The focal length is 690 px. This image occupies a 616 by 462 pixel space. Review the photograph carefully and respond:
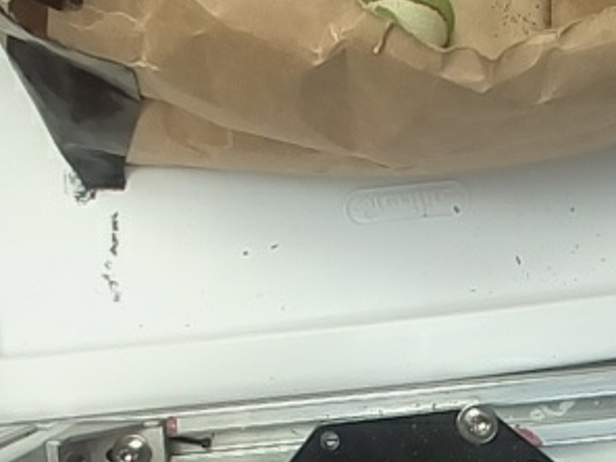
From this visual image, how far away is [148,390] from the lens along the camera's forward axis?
29.0 cm

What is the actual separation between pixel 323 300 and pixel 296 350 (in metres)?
0.024

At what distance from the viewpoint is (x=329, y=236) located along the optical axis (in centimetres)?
29.6

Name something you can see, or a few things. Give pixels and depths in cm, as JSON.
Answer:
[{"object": "paper bag", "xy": [386, 78], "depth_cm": 16.7}]

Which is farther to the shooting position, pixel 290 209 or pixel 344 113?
pixel 290 209

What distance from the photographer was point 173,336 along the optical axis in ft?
0.962

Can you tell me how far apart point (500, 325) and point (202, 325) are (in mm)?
126

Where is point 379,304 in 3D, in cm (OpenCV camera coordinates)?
(3.0, 3.1, 29.1)

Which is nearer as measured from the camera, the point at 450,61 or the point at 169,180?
the point at 450,61

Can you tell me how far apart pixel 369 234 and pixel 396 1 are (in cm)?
9.1

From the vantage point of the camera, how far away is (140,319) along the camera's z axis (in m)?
0.296

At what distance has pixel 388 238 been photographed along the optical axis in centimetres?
29.4

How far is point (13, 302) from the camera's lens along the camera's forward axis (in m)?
0.301

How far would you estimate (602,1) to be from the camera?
28.8 cm

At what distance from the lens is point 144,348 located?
292mm

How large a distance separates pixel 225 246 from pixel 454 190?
0.100 m

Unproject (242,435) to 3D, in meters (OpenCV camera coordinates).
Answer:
(-0.029, 0.088, 0.290)
